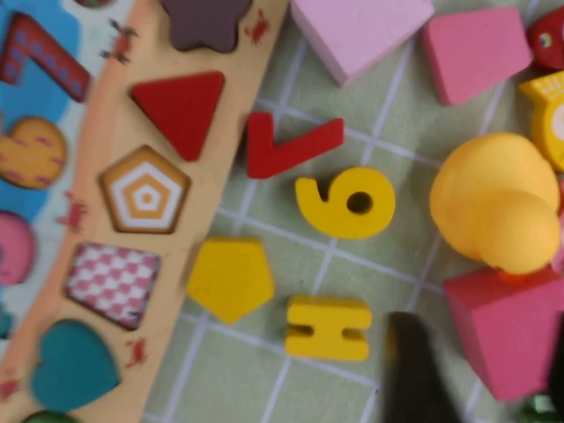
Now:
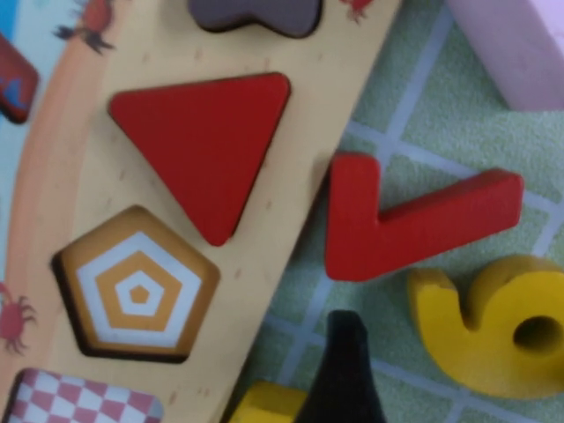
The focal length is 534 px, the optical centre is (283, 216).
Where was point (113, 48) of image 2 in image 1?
[130, 61]
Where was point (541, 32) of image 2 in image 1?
[327, 44]
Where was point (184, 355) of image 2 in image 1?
[173, 230]
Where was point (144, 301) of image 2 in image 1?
[150, 202]
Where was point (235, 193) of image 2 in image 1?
[198, 134]
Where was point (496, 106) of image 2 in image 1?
[334, 86]
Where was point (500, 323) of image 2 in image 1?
[339, 197]
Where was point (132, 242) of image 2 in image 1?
[142, 167]
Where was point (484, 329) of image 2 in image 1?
[331, 200]
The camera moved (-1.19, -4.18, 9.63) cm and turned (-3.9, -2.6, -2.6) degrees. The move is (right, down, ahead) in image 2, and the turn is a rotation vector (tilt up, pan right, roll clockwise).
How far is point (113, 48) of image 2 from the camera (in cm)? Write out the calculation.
Match in image 1: (130, 61)
Lens distortion: small
With the camera's turn undone = (130, 61) rotated by (3.9, 2.6, 2.6) degrees = (161, 16)
Parallax in x = 161 - 113 = 48 px
Pixels from centre = 161 - 283 = -122 px
Depth = (focal length * move right - pixels from centre * move ahead) / parallax = (534 * (-1.19) - (-122) * 9.63) / 48 = (-635.46 - (-1174.86)) / 48 = 539.4 / 48 = 11.2 cm
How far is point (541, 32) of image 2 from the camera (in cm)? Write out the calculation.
Match in image 1: (327, 44)
Lens distortion: small
With the camera's turn undone = (327, 44) rotated by (3.9, 2.6, 2.6) degrees = (362, 5)
Parallax in x = 362 - 541 = -179 px
Pixels from centre = 362 - 283 = 79 px
Depth = (focal length * move right - pixels from centre * move ahead) / parallax = (534 * (-1.19) - 79 * 9.63) / (-179) = (-635.46 - 760.77) / (-179) = -1396.23 / (-179) = 7.8 cm
